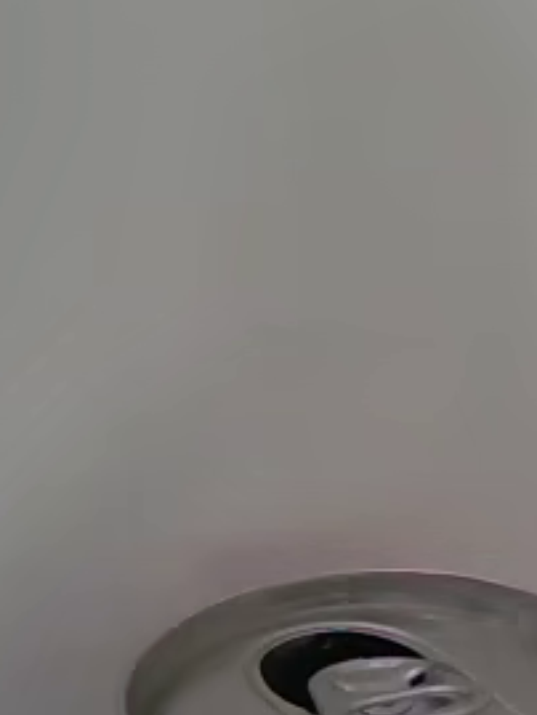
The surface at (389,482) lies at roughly 5.9 inches from the camera.
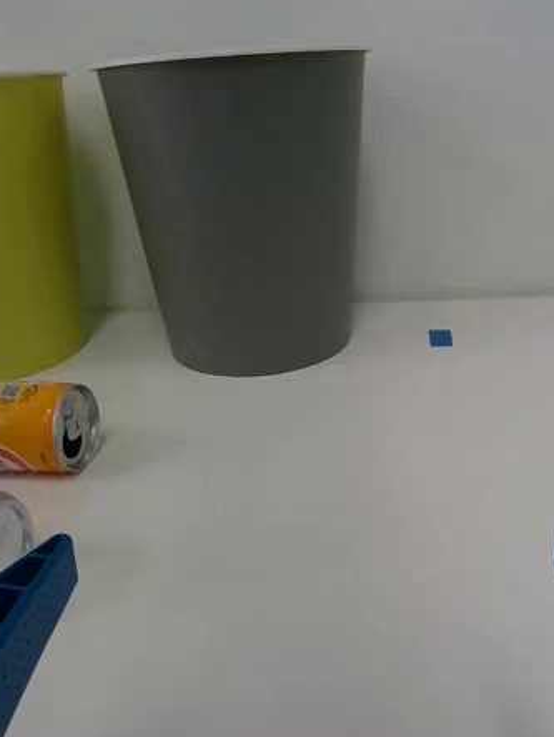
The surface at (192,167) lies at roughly 17.2 inches from the camera.
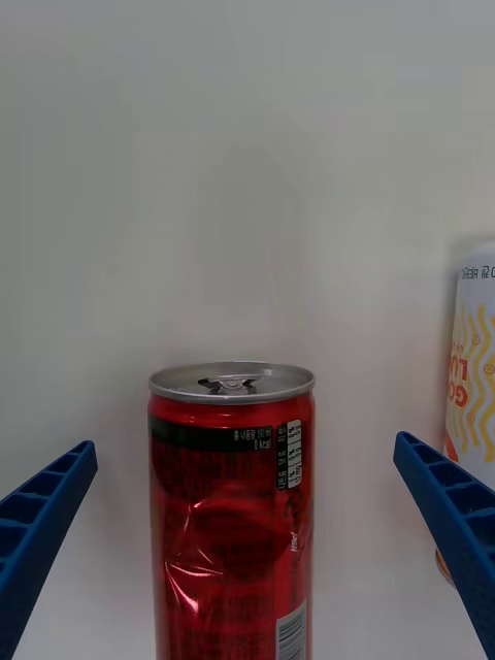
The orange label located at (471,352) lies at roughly 5.8 inches from the camera.
